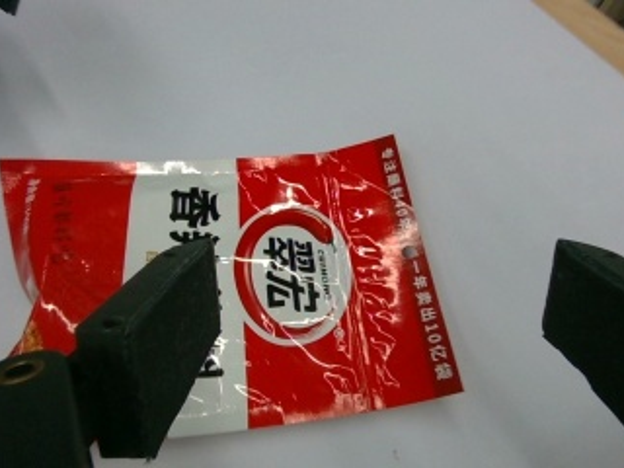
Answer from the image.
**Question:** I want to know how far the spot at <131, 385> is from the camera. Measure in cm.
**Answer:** around 6.7 cm

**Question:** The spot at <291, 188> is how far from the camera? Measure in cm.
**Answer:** around 25.9 cm

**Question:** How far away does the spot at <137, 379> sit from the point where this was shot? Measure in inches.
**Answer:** around 2.7 in

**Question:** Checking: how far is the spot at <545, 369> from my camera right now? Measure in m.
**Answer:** around 0.218 m

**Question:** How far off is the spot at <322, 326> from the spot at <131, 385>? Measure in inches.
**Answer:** around 6.1 in

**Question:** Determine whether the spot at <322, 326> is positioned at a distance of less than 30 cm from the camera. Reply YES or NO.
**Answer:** YES

